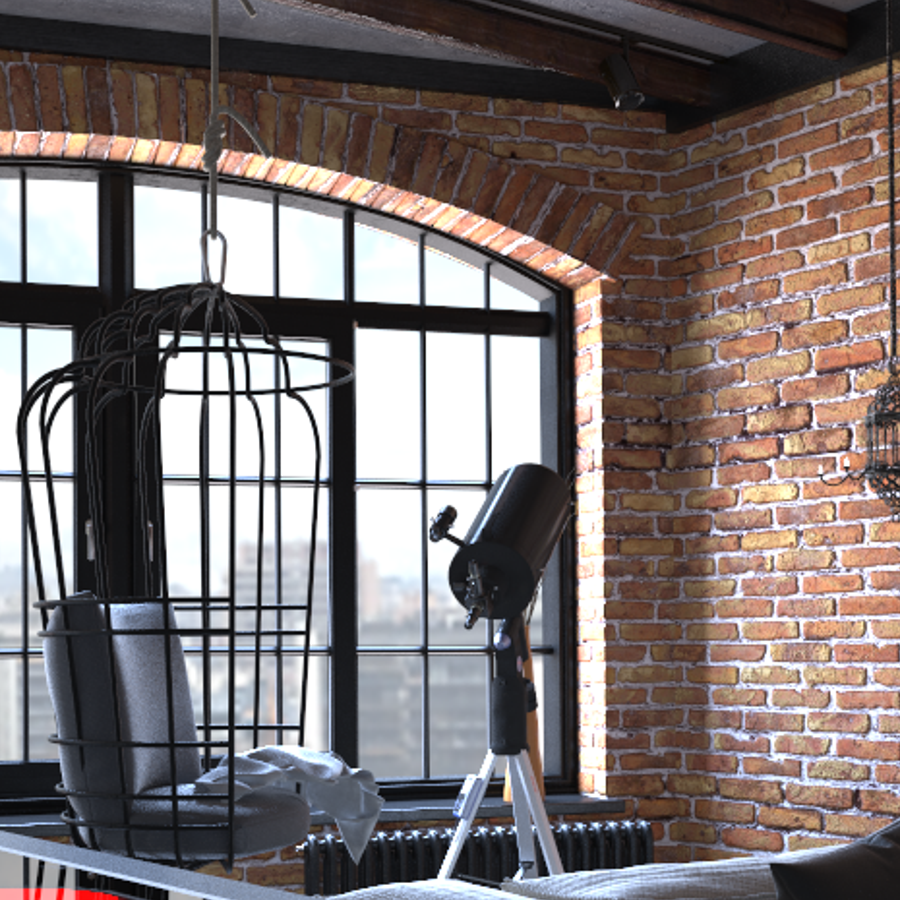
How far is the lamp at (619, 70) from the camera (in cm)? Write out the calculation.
Endpoints: (619, 41), (641, 106)
Real size ≈ 19.5 cm
Apparent size = √((641 − 619)² + (106 − 41)²) = 69 px
Focal length ≈ 1720 px
Depth = focal length × real size ÷ apparent size = 1720 × 19.5 ÷ 69 = 486.1 cm
